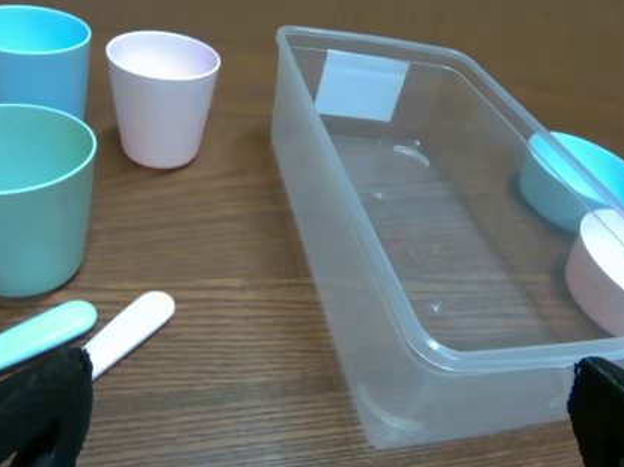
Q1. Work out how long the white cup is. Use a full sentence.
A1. Measured along its longest side, the white cup is about 4.0 in.

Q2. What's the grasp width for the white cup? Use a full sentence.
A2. In reality, the white cup is 2.5 in wide.

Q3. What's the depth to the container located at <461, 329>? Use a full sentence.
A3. The z-distance from the camera to the container located at <461, 329> is 12.9 in.

